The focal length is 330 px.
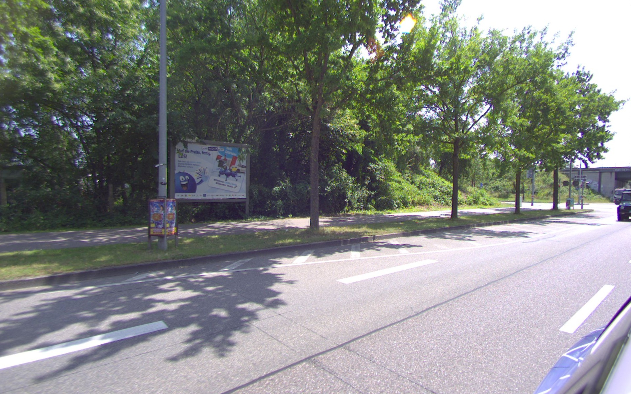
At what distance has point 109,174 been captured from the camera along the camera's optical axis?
1537 centimetres

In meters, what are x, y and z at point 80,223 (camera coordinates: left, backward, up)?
(8.63, -12.21, -1.07)

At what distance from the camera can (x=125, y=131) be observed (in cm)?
1245

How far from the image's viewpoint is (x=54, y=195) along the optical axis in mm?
12212

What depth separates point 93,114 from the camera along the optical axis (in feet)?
44.5

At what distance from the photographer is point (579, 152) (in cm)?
2707

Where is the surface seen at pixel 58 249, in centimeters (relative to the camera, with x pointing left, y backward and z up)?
(583, -754, -124)

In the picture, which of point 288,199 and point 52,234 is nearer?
point 52,234

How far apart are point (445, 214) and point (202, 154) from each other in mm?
15264

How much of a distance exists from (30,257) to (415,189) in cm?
2402

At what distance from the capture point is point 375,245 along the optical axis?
9.59 metres

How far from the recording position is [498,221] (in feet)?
57.5

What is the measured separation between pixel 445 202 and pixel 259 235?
2265 centimetres

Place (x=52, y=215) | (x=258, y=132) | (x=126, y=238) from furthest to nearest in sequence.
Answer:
(x=258, y=132), (x=52, y=215), (x=126, y=238)

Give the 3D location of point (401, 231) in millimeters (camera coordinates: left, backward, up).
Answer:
(-3273, -11846, -1358)

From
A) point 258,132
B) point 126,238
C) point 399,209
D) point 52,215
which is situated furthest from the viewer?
point 399,209

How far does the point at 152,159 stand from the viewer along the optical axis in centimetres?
1392

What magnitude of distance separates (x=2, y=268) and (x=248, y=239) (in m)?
5.17

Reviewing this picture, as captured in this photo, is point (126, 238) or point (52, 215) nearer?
point (126, 238)

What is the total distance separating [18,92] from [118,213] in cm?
479

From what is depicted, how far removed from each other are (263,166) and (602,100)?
21983mm

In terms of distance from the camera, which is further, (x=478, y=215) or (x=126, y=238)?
(x=478, y=215)

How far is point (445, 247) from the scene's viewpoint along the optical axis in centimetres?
928
